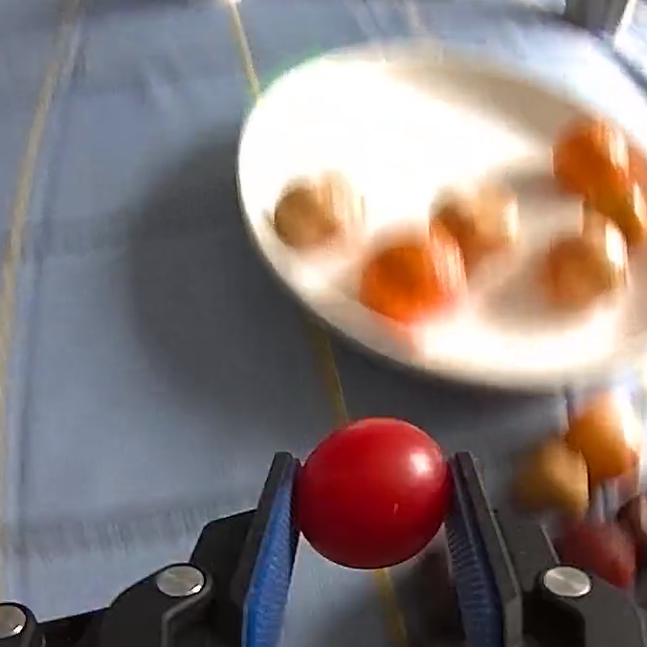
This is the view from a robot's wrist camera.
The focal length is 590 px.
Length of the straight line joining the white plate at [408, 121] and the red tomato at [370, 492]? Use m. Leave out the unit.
0.306

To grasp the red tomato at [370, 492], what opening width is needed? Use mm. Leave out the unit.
30

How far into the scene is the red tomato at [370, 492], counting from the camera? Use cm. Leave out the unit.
10.5

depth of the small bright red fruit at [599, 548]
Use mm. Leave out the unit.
193

